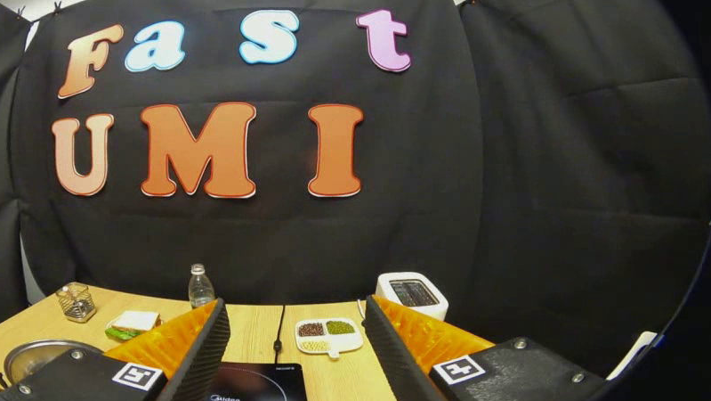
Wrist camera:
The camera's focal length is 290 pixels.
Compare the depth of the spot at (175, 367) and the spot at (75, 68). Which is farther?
spot at (75, 68)

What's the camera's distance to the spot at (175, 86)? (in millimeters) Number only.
672

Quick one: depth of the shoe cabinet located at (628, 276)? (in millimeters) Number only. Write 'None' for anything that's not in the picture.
None

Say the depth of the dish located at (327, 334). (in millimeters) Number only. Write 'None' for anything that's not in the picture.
638

